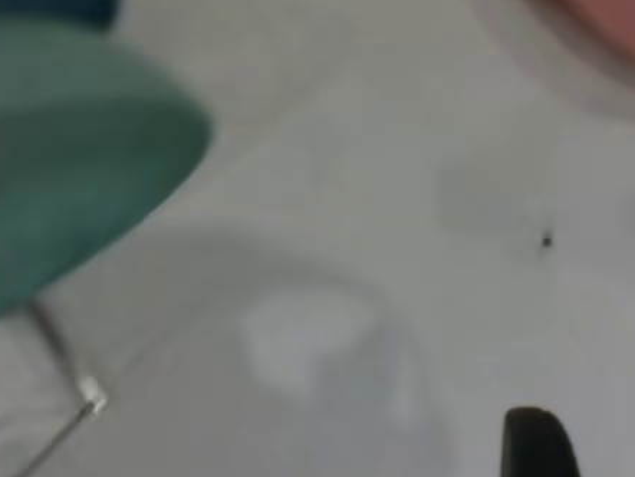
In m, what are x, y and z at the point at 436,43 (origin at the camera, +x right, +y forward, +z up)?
(0.044, 0.326, 0.072)

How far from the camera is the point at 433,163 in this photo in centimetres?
32.2

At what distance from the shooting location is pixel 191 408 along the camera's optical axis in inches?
11.68

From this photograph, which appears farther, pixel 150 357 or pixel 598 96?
pixel 598 96

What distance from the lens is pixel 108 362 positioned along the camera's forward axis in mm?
292

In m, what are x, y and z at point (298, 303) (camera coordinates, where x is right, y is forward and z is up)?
(-0.007, 0.307, -0.023)

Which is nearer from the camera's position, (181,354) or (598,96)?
(181,354)

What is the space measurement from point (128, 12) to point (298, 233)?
0.092 metres

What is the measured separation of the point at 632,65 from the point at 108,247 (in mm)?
211

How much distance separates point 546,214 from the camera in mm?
331

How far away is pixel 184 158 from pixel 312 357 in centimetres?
8.1

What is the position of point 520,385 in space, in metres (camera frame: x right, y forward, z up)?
(0.076, 0.322, -0.055)

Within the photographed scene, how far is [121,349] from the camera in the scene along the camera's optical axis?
0.964 feet

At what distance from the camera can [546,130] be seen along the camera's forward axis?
0.333m

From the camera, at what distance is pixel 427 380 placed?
31.5 cm

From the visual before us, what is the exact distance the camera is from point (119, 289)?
295 millimetres

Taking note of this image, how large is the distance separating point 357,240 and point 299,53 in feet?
0.226

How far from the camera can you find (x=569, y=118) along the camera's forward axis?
336 millimetres

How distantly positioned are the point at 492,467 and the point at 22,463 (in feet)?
0.526

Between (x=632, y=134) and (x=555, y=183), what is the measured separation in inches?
1.55
